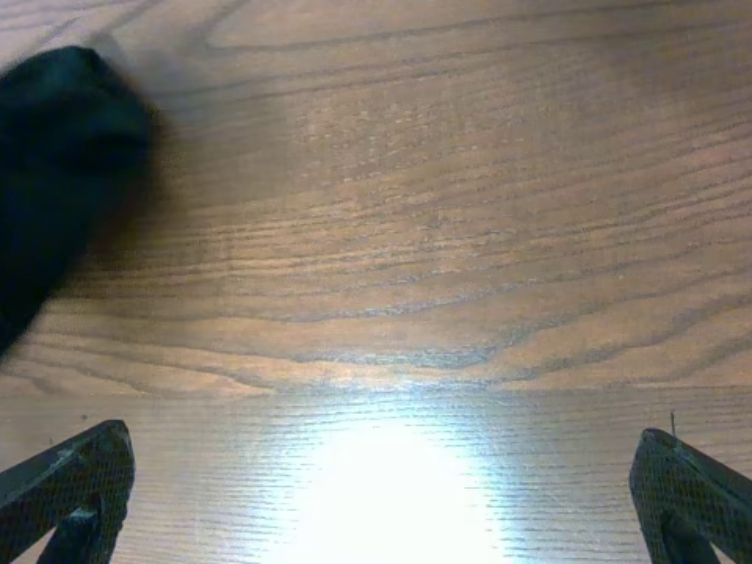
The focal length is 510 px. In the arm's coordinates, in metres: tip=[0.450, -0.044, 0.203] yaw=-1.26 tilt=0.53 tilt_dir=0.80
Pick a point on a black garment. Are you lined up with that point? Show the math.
Black garment: pixel (2, 196)
Going straight down, the gripper lands at: (481, 352)
Gap right in the picture ≈ -0.255 m
Gap up in the picture ≈ 0.087 m
Picture right, in the arm's axes = (cos(yaw), sin(yaw)) = (cos(-1.26), sin(-1.26)) = (0.306, -0.952)
Picture up, in the arm's axes = (-sin(yaw), cos(yaw)) = (0.952, 0.306)
Move = gap right × picture right + gap up × picture up = -0.255 × (0.306, -0.952) + 0.087 × (0.952, 0.306) = (0.005, 0.269) m
Target = tip + move = (0.450, -0.044) + (0.005, 0.269) = (0.455, 0.225) m
Length of the move = √(0.005² + 0.269²) = 0.269 m
Lined up (within 0.02 m)? 0.269 ≥ 0.02, so no
